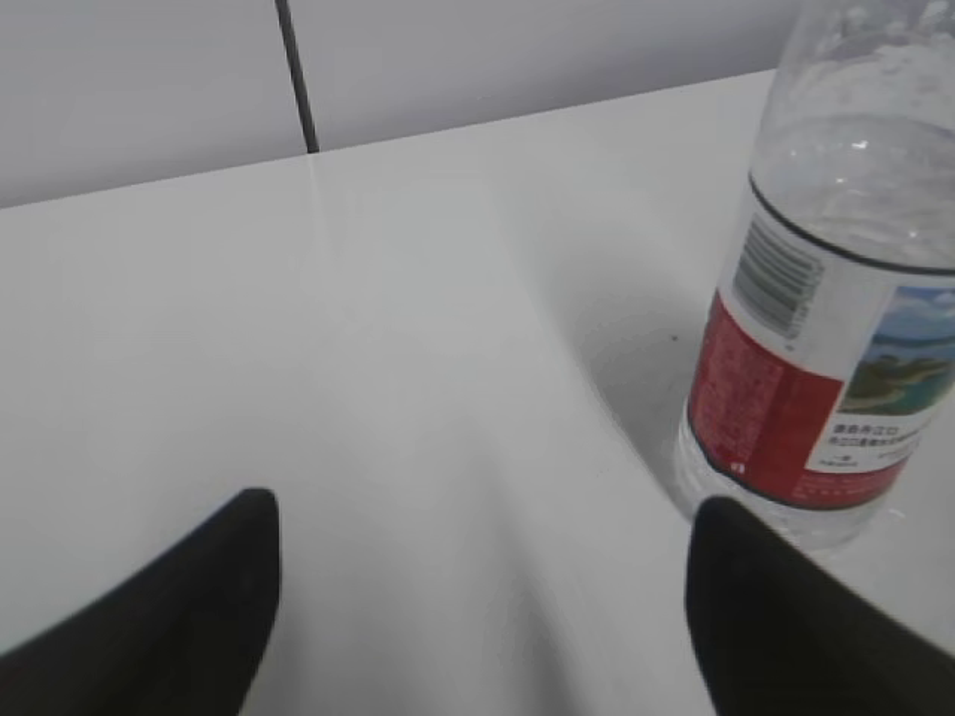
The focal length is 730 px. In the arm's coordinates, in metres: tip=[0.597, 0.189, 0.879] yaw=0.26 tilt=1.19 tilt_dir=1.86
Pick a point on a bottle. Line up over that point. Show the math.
Bottle: pixel (824, 376)
Where the gripper would land: below the image
Offset right in the image: about 0.076 m
Offset up in the image: about 0.055 m
Image right, in the arm's axes = (cos(yaw), sin(yaw)) = (cos(0.26), sin(0.26)) = (0.966, 0.257)
Image up, in the arm's axes = (-sin(yaw), cos(yaw)) = (-0.257, 0.966)
Move = offset right * image right + offset up * image up = 0.076 * (0.966, 0.257) + 0.055 * (-0.257, 0.966) = (0.059, 0.073) m
New position = tip + move = (0.597, 0.189) + (0.059, 0.073) = (0.656, 0.262) m
Distance to move = sqrt(0.059^2 + 0.073^2) = 0.094 m
Lined up already (within 0.02 m)? 0.094 >= 0.02, so no
